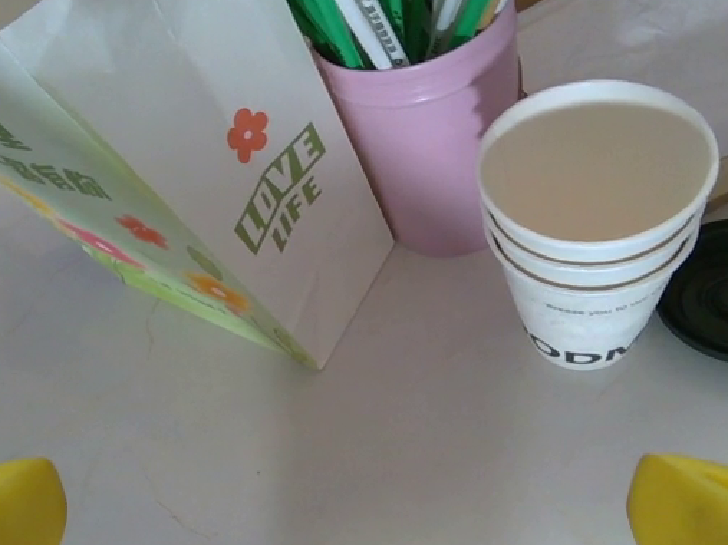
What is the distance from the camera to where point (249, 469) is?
0.348m

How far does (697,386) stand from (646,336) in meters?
0.036

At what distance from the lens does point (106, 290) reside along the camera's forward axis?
0.468m

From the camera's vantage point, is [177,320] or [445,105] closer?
[445,105]

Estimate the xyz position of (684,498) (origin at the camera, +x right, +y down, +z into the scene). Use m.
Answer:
(0.046, 0.032, 0.082)

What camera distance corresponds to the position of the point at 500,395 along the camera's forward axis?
1.086ft

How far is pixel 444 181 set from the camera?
33.2 cm

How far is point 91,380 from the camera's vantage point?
16.55 inches

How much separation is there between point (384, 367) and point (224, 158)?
173 millimetres

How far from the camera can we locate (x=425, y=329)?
1.205ft

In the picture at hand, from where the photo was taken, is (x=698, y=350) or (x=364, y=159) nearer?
(x=698, y=350)

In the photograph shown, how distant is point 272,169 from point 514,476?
20.6 centimetres

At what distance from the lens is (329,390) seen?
362 mm

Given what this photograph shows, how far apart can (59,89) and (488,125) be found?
213 mm

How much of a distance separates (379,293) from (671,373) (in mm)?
179

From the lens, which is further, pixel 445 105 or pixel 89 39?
pixel 445 105

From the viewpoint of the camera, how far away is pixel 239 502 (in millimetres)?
338

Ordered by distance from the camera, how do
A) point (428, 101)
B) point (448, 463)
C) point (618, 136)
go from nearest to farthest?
point (618, 136), point (428, 101), point (448, 463)

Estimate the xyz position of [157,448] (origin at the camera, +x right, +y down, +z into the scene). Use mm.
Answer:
(-140, 119, 373)

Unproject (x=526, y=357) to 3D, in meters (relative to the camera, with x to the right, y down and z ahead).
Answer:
(0.096, 0.051, 0.338)

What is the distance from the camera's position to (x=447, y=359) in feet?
1.153

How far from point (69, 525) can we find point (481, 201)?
0.337m

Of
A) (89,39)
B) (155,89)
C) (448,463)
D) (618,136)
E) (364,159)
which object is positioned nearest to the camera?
(89,39)
